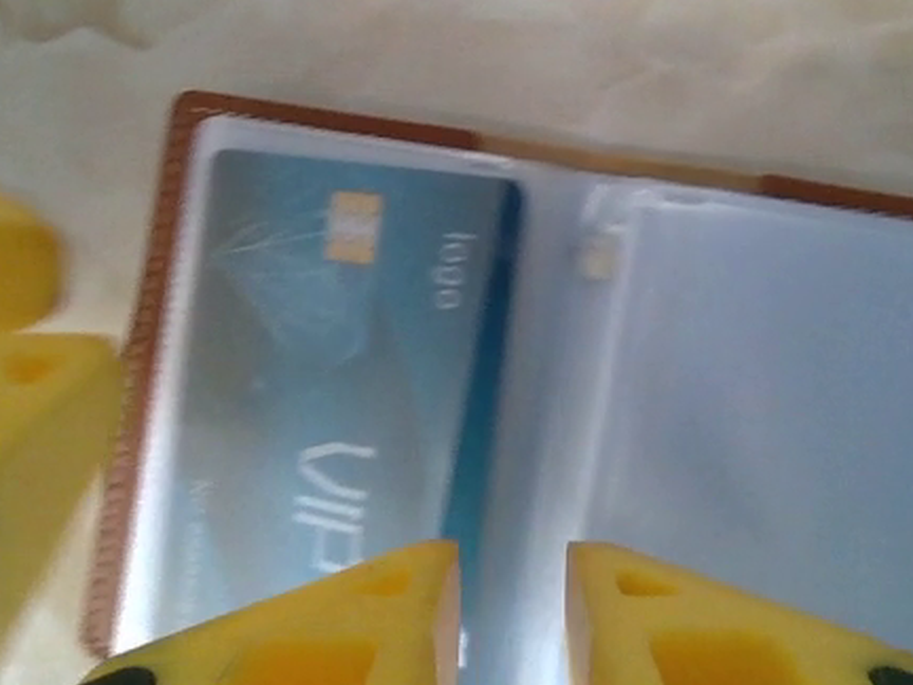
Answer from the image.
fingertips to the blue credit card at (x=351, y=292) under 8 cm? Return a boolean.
true

